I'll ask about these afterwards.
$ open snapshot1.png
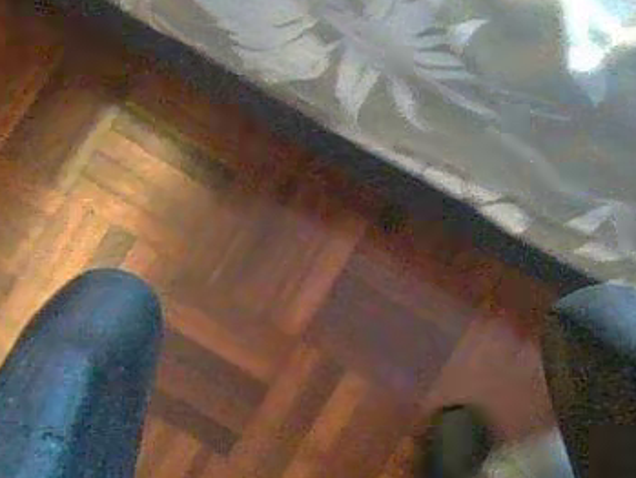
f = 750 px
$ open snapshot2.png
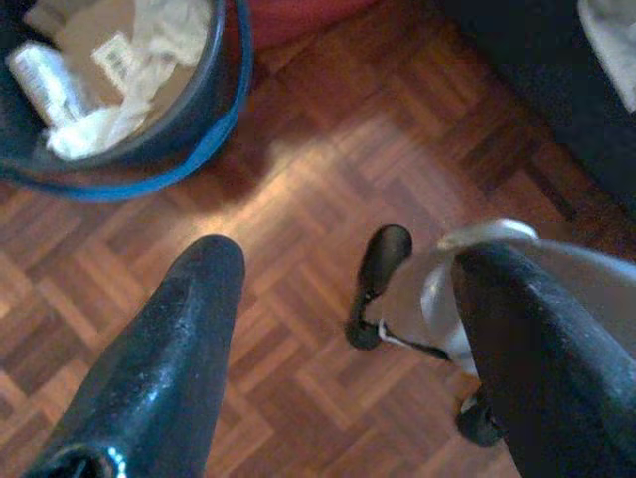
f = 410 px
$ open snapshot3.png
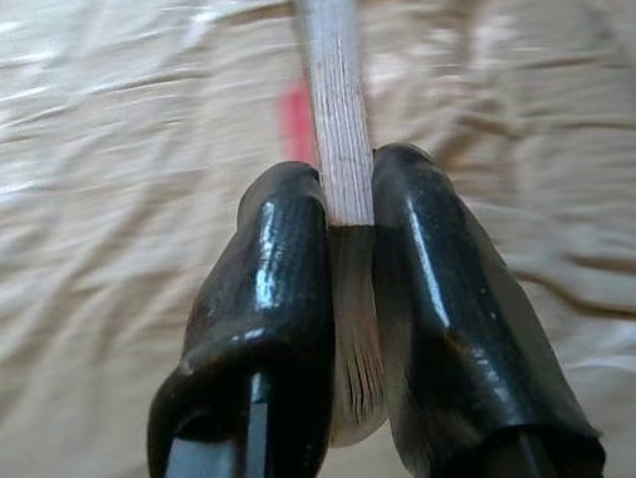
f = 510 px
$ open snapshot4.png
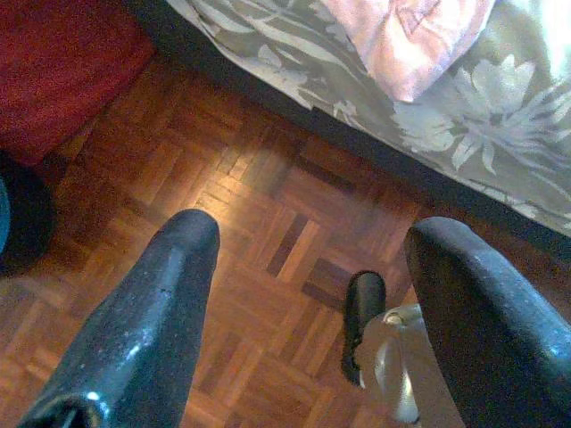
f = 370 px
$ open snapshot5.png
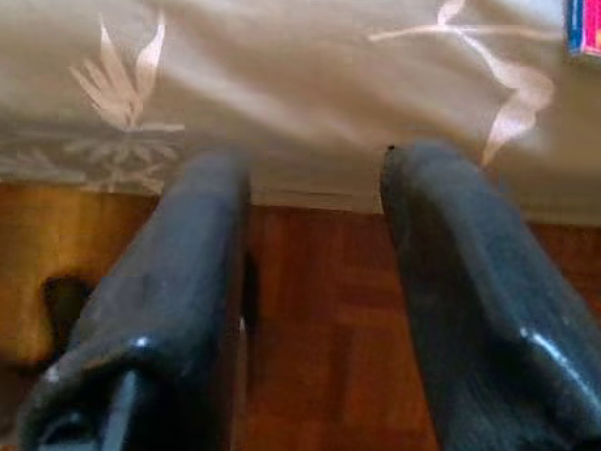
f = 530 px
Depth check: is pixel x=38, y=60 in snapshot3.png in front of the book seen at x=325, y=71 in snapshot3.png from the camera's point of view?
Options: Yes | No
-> No
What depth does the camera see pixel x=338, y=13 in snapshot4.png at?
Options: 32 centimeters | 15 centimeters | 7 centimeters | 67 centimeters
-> 32 centimeters
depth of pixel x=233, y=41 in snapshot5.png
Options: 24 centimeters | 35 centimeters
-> 24 centimeters
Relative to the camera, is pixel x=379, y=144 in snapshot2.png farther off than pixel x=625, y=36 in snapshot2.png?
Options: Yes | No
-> Yes
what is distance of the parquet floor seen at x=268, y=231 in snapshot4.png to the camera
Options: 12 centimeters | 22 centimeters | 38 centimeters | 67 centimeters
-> 67 centimeters
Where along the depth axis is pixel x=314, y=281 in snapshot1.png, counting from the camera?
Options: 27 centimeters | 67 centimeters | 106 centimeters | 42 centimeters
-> 67 centimeters
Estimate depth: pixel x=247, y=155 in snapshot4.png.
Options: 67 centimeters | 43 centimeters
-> 67 centimeters
